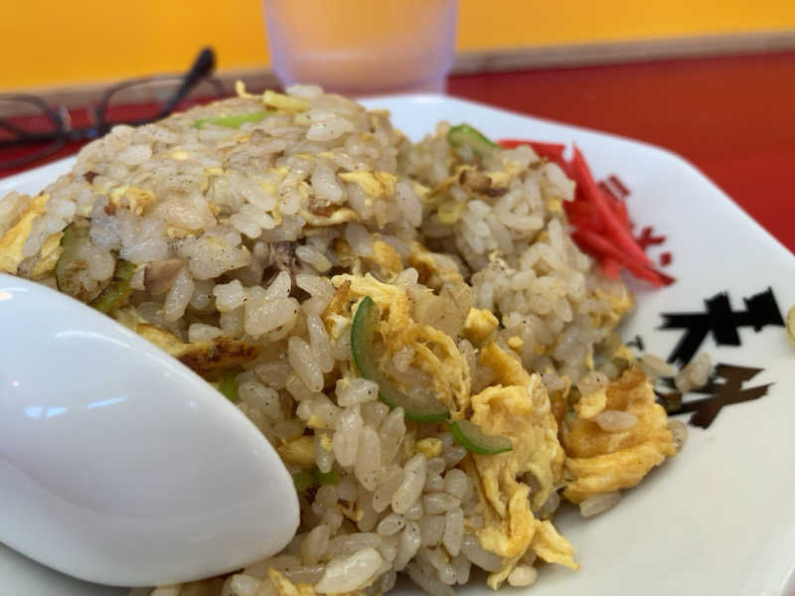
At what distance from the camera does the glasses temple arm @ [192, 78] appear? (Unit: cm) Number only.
42.2
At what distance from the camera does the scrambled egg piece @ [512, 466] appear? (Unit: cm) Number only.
20.6
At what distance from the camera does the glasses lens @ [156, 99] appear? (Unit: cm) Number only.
43.4
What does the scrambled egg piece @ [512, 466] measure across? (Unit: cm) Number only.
1.8
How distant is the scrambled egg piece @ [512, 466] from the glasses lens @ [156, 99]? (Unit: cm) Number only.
28.1
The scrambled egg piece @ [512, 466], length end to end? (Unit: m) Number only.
0.045
